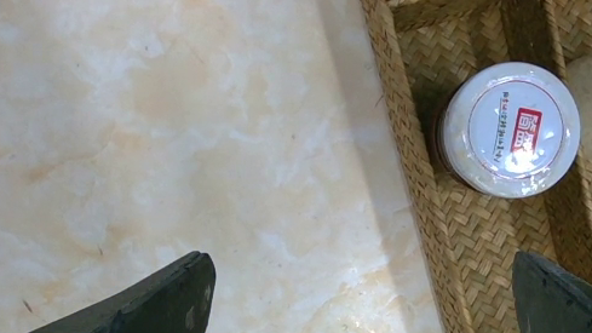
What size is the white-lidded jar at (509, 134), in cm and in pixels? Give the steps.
Physical size ≈ 6.2 cm
Edges: (469, 185), (555, 77)
Size in the image = sqrt((555 - 469)^2 + (185 - 77)^2) = 138 px
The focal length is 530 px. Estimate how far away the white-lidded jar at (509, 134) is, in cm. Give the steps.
Distance = focal length * physical size / size in the image = 530 * 6.2 / 138 = 23.8 cm
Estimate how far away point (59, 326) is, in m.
0.093
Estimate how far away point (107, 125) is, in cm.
31.7
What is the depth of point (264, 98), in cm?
32.3
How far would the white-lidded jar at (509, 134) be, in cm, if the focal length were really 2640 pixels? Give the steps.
Distance = focal length * physical size / size in the image = 2640 * 6.2 / 138 = 118.6 cm
